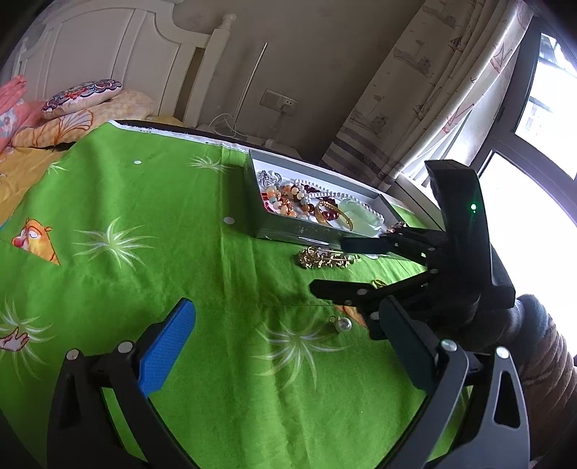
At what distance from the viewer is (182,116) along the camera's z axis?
842mm

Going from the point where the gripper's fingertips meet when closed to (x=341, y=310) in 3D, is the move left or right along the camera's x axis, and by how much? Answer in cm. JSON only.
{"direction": "right", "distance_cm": 5.0}

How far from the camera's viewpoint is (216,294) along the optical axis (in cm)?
15.4

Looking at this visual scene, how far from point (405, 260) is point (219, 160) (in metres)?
0.34

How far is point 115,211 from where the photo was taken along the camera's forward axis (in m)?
0.16

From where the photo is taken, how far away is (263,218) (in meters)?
0.21

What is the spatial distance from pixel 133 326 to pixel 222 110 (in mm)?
1042

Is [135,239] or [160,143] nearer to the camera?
[135,239]

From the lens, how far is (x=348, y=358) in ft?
0.51

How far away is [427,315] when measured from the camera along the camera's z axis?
118mm

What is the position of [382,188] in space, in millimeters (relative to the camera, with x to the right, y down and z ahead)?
(323, -170, 697)

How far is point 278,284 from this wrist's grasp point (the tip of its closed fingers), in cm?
5.7

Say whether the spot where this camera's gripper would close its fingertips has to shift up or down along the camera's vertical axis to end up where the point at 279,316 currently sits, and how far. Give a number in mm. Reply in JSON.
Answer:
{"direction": "down", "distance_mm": 25}

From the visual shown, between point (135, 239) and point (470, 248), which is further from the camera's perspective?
point (135, 239)

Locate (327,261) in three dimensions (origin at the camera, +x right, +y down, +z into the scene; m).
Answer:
(0.042, 0.025, 0.230)

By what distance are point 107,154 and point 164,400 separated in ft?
0.97

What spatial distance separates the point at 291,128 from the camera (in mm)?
1033

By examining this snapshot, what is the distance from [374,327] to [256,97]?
1066 millimetres

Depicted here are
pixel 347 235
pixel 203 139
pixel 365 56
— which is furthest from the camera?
pixel 365 56

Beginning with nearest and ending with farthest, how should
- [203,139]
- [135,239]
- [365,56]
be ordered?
1. [135,239]
2. [203,139]
3. [365,56]

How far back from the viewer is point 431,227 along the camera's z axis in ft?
1.82

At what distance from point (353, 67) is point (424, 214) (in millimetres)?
831

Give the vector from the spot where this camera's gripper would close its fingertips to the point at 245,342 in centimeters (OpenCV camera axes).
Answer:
(-2.8, 3.5, 0.4)

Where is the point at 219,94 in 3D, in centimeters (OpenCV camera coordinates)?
(-31.3, -66.2, 83.7)

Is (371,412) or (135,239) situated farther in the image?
(135,239)

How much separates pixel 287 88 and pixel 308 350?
108.5cm

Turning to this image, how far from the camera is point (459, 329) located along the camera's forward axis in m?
0.11
